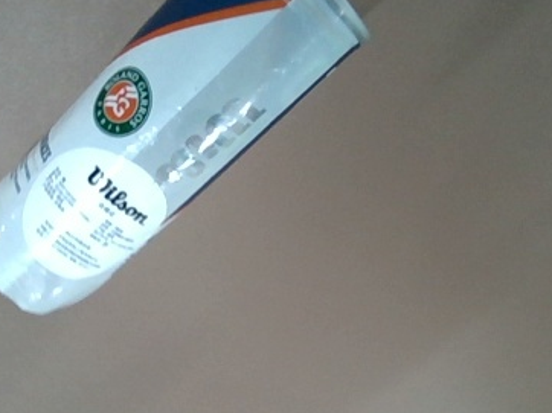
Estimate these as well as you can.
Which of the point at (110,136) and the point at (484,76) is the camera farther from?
The point at (484,76).
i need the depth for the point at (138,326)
~37.6cm.
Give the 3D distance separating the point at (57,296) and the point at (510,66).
~26.3cm.
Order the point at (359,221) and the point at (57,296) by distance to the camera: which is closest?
The point at (57,296).
